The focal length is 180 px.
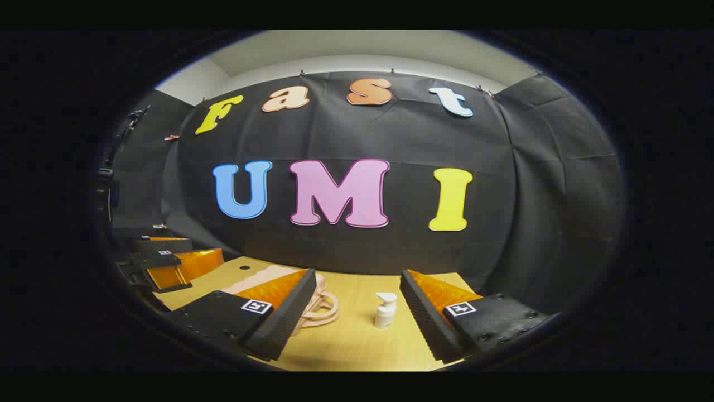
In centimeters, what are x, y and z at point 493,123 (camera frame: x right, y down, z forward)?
(68.4, -46.6, 58.3)

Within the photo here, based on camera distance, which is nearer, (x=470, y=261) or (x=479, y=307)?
(x=479, y=307)

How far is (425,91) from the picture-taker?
1.953 feet

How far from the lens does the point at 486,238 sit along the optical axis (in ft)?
2.077

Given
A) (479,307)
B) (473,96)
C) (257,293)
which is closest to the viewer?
(479,307)

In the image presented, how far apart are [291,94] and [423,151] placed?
666mm

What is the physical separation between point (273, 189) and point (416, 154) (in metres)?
0.591

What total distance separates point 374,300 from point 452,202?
51.4cm

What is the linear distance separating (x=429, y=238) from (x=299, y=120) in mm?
768

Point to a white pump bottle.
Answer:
[385,311]

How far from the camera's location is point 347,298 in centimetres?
55.7

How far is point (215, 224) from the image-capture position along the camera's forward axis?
63.9 cm

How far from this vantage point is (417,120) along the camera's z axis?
61.0cm

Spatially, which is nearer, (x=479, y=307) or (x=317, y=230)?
(x=479, y=307)

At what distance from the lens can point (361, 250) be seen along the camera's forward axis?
679mm

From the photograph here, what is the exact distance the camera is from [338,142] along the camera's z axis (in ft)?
2.081

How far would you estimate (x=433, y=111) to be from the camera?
0.602m

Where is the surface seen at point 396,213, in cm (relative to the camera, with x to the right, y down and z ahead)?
(14.6, 3.0, 64.4)
